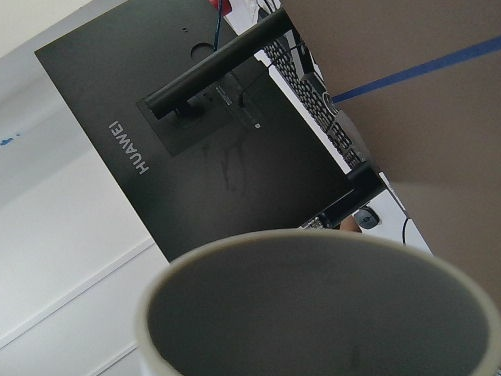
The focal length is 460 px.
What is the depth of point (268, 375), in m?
0.15
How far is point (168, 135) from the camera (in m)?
0.77
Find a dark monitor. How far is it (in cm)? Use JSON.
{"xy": [218, 168], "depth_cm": 75.6}
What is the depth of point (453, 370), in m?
0.12
